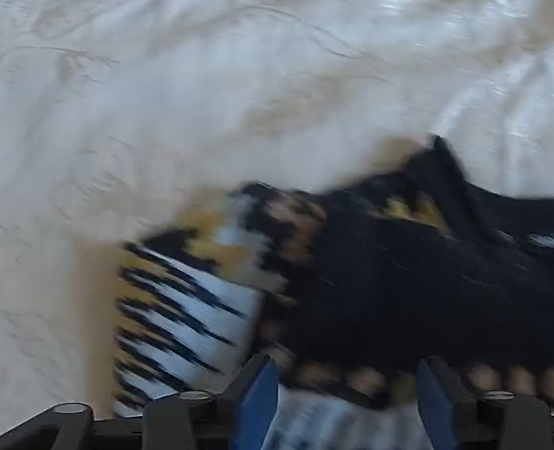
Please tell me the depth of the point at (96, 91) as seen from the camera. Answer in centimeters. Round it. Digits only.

30

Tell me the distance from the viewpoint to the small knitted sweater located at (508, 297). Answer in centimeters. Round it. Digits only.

23

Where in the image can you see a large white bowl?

can't see any large white bowl

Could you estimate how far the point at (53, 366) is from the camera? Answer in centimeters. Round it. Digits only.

21

